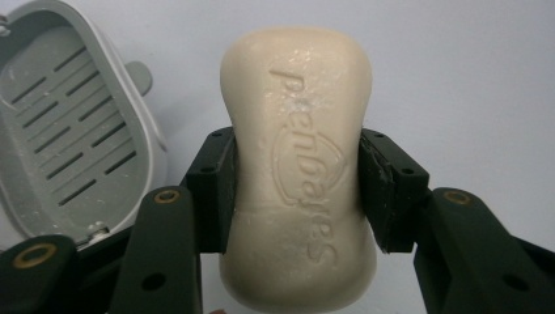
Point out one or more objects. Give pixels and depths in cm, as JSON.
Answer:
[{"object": "grey soap dish", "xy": [62, 131], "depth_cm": 14.8}]

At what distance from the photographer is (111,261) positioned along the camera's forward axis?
0.064 metres

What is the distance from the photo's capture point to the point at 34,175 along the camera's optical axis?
14.7 centimetres

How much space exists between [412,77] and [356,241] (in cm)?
17.0

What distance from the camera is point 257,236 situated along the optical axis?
0.250ft

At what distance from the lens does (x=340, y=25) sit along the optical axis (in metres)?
0.210

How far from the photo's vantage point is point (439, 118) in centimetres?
20.2

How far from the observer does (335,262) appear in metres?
0.075

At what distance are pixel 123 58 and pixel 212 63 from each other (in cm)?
6.0

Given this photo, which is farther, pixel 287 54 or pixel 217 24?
pixel 217 24

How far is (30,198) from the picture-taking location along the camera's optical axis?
0.143 m

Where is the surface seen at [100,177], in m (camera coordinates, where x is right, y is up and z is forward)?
(-0.089, -0.010, 0.141)

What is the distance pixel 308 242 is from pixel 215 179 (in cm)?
3.0

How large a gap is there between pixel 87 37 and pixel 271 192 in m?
0.131

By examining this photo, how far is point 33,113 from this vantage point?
0.493 ft

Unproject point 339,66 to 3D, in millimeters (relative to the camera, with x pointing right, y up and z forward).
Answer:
(17, 25, 77)

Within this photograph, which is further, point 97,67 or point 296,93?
point 97,67

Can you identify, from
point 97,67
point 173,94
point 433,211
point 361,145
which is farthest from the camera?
point 173,94
